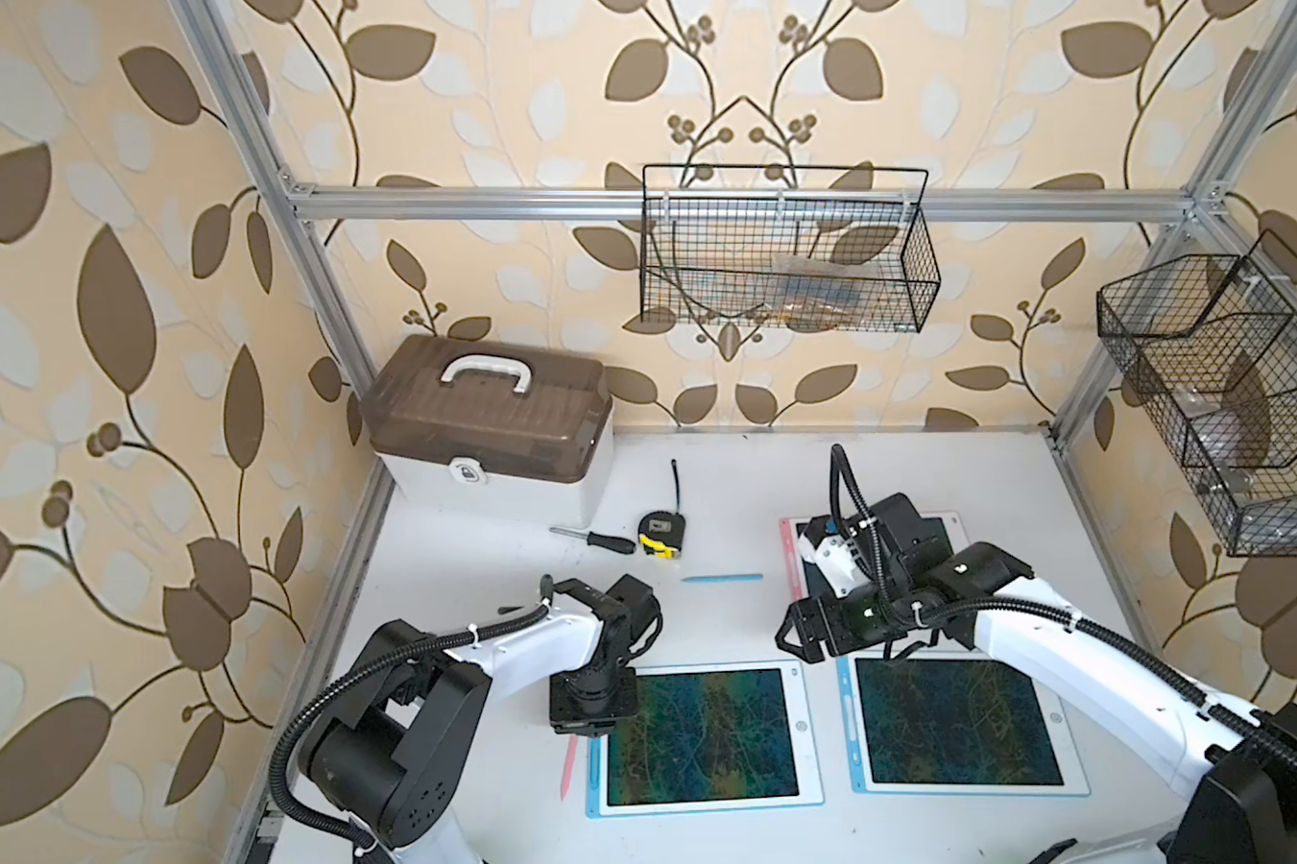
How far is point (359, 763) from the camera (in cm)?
47.4
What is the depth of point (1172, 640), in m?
1.008
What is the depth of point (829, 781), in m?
0.861
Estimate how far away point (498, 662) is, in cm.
52.8
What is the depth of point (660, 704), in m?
0.922
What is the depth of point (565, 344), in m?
1.131
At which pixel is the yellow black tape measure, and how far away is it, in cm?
(661, 535), 105.4 cm
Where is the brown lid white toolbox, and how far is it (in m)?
(521, 433), 0.945 m
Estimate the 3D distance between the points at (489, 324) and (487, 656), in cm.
71.7
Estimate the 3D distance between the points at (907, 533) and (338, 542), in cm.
89.1
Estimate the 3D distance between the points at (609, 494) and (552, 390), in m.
0.221
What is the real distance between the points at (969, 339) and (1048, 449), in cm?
26.3
